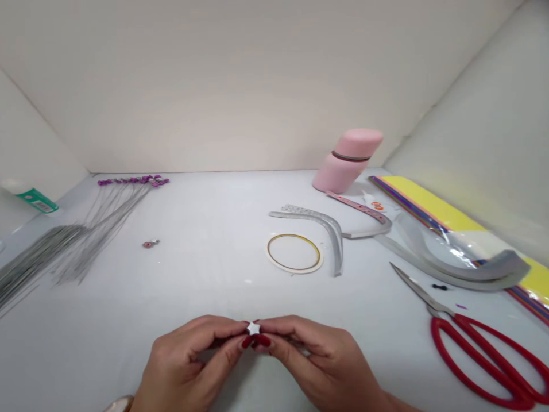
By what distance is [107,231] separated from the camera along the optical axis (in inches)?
10.03

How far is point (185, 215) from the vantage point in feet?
1.06

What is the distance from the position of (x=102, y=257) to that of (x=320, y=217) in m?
0.40

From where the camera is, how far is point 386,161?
0.62 m

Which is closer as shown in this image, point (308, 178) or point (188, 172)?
point (188, 172)

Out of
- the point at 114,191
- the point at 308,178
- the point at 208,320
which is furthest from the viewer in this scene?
the point at 308,178

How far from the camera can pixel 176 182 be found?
40.1 centimetres

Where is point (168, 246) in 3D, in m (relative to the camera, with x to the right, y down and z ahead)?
(-0.175, 0.091, 0.265)

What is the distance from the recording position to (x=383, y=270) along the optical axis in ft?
1.06

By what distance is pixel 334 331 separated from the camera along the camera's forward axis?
179 millimetres

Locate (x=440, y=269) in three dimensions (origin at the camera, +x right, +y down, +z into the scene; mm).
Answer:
(238, 127, 349)

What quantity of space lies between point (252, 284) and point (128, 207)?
0.31 meters

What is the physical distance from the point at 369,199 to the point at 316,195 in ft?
0.37

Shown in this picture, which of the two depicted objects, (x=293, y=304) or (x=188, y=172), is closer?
(x=293, y=304)

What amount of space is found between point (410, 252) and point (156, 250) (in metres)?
0.41

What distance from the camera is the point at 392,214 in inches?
17.16

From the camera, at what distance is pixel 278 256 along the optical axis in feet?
0.98

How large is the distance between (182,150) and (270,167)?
0.27 meters

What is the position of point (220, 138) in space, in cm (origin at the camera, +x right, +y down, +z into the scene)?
(-17.3, -28.9, 55.4)

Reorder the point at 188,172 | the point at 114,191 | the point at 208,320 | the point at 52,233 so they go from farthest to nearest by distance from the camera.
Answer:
the point at 188,172
the point at 114,191
the point at 52,233
the point at 208,320

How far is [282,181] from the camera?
1.560 ft

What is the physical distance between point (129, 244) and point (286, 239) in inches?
10.64

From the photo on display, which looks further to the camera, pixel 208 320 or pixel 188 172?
pixel 188 172
